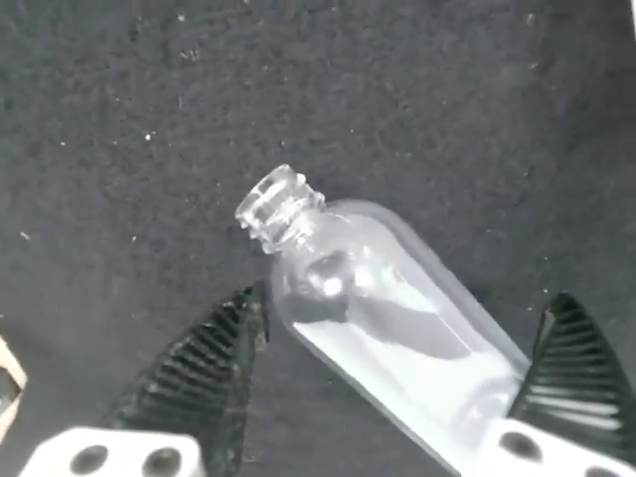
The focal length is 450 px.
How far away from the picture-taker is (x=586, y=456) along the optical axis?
0.069 meters

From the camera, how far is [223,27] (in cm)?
11.3

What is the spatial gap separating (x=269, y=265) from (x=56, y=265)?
0.223ft

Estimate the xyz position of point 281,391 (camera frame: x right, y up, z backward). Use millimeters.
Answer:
(-11, -58, -168)

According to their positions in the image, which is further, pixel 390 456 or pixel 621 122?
pixel 390 456

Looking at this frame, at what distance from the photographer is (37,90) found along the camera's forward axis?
4.74 inches

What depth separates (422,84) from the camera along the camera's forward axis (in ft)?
0.386

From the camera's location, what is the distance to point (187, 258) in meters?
0.142

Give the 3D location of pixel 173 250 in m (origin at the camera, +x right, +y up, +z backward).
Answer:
(-0.043, -0.005, -0.141)

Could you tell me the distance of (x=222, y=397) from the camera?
3.59 inches

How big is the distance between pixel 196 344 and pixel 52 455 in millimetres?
35

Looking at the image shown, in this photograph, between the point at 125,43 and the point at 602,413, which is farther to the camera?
the point at 125,43

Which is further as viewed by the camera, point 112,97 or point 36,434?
point 36,434

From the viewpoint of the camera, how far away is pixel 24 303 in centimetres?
15.1

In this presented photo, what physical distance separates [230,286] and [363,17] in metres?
0.088

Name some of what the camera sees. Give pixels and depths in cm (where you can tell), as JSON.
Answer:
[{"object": "black table", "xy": [150, 98], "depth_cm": 12.1}, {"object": "uncapped clear bottle", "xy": [387, 328]}]

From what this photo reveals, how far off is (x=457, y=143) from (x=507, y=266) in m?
0.044

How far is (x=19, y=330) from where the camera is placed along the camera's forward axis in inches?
6.14
